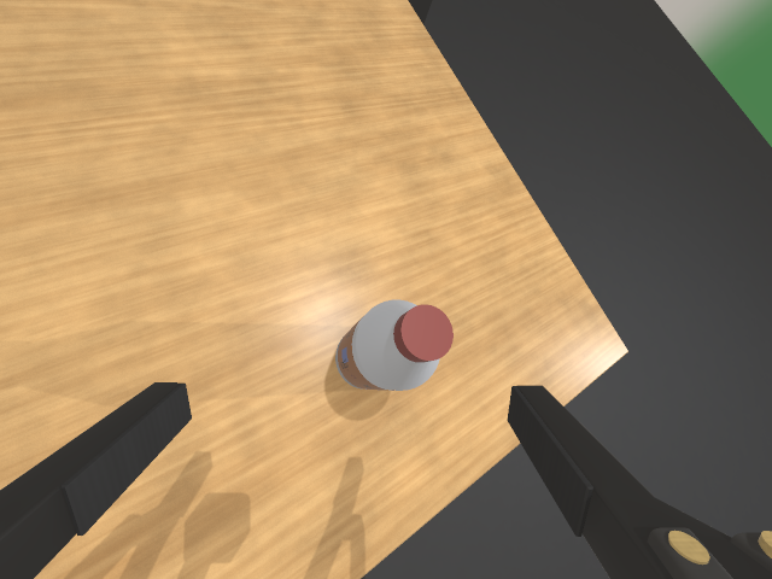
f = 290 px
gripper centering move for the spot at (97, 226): left: 0.239 m and up: 0.047 m
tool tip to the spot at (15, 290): 0.308 m
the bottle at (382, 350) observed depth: 0.173 m
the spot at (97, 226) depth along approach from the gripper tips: 0.182 m
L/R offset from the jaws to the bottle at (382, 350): right: 0.010 m
